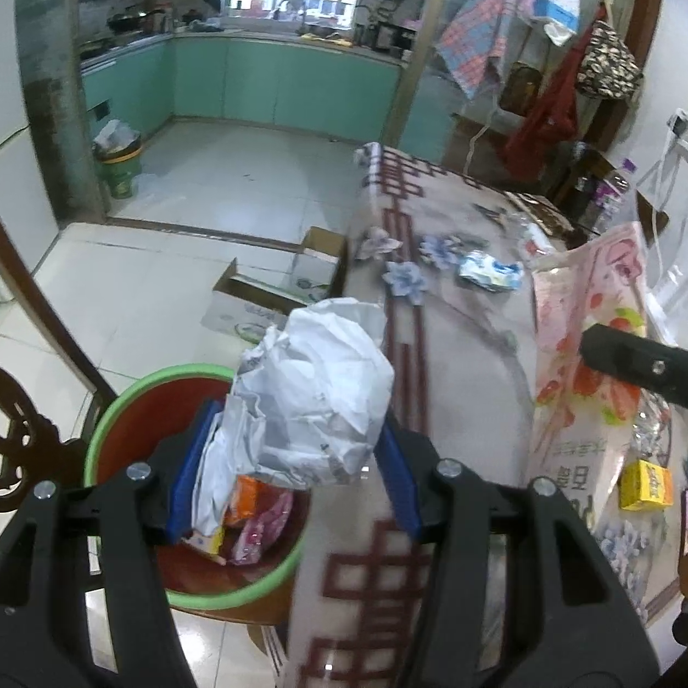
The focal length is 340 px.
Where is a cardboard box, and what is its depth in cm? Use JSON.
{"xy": [244, 305], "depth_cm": 103.9}
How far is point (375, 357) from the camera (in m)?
0.103
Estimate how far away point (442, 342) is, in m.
0.324
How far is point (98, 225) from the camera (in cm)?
142.1
